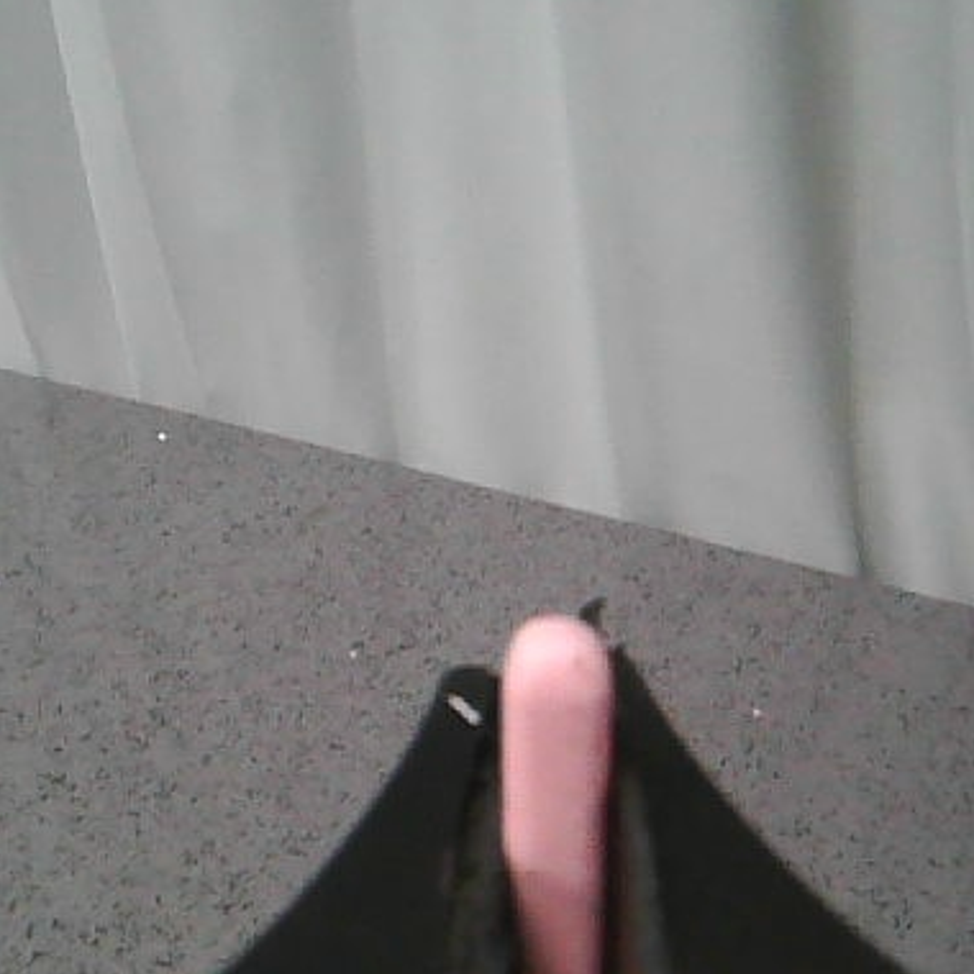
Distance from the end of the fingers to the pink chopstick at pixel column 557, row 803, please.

Approximately 1.1 in.

